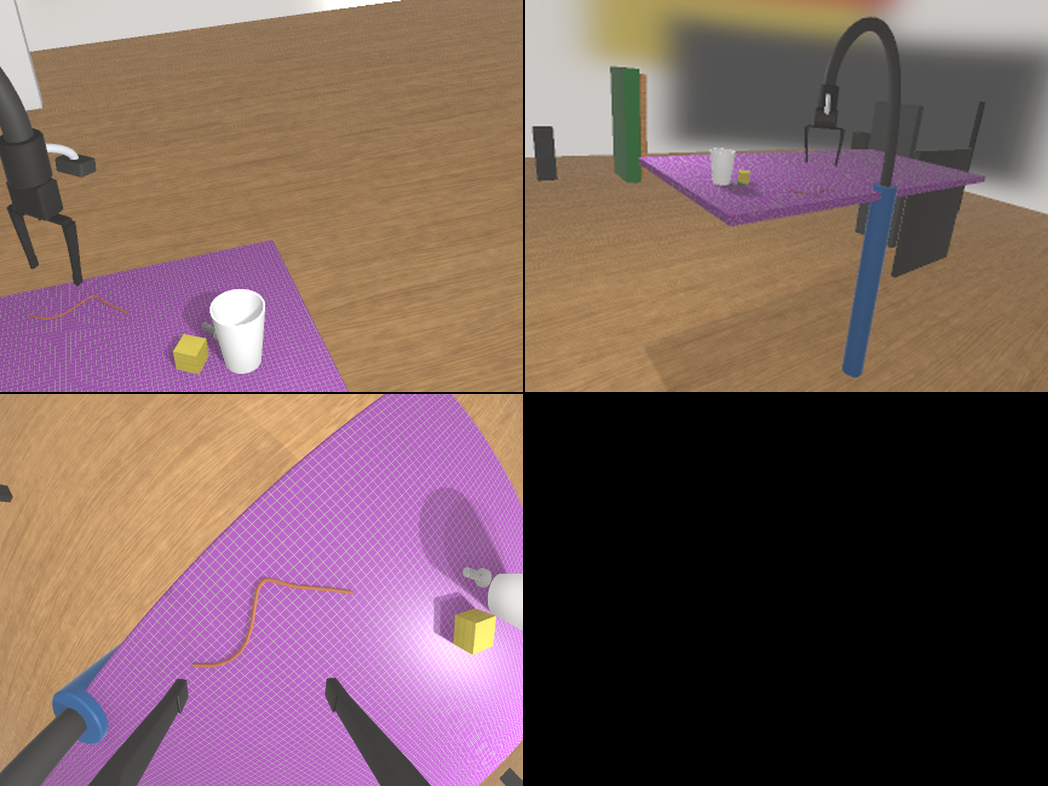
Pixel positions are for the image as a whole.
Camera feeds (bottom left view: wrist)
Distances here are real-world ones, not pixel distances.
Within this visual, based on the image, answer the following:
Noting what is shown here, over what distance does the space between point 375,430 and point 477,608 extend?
0.820 ft

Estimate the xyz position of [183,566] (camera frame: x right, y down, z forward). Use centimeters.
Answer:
(-32.7, -10.1, 105.0)

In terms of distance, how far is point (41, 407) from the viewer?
2.883 feet

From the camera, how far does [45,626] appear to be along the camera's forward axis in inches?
43.29

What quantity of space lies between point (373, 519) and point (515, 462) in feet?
6.005

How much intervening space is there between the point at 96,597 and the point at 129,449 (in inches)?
28.25

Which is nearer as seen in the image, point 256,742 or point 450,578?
point 450,578

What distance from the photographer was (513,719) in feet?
0.948

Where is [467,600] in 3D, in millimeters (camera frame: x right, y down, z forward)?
(253, 13, 247)

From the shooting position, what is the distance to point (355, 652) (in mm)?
256

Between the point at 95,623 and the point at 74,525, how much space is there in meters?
0.503

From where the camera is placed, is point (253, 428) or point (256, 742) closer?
point (256, 742)

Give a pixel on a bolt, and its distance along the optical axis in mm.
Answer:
(480, 576), 225 mm

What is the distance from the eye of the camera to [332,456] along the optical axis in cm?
22.3

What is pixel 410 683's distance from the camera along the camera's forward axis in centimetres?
26.4

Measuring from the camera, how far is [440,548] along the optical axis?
0.779 feet

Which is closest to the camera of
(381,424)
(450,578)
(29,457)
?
(381,424)

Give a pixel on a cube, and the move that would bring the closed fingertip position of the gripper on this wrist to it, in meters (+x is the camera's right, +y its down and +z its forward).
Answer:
(474, 631), offset (0.238, -0.020, 0.054)

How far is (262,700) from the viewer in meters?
0.265
